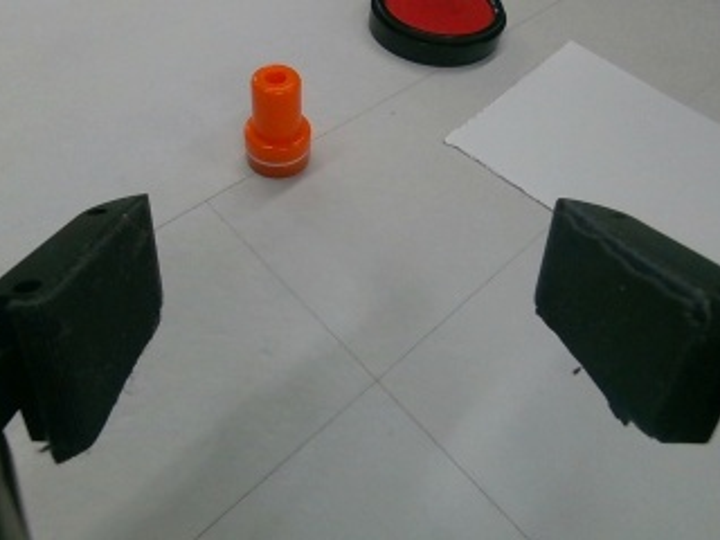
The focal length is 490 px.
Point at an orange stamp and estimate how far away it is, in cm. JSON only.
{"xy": [277, 122], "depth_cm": 17.6}
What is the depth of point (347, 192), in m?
0.190
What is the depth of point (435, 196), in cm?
19.0
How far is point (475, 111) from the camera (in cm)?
22.1
